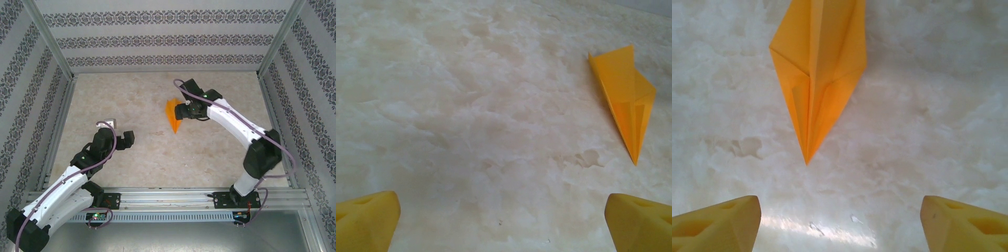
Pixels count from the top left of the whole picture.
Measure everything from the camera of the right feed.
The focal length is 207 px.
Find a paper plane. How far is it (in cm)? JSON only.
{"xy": [819, 79], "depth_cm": 22.1}
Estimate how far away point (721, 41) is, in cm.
25.9
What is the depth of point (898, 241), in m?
0.247
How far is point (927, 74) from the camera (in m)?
0.242
